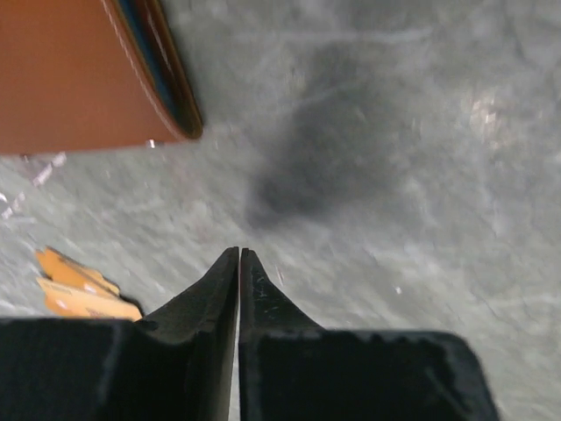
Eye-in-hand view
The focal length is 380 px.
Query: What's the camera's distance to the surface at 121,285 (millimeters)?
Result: Looks like 230 millimeters.
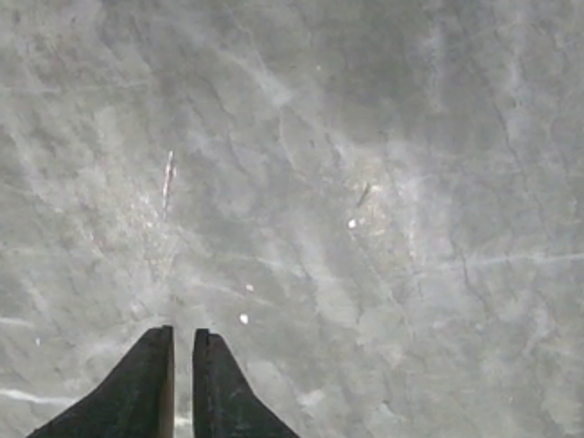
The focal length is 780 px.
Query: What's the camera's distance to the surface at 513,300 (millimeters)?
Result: Looks like 218 millimeters.
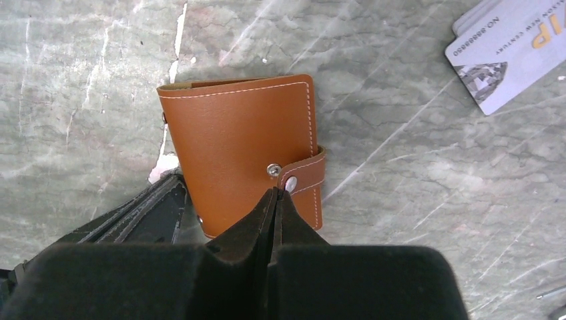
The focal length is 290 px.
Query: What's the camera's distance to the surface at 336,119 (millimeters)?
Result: Looks like 172 millimeters.
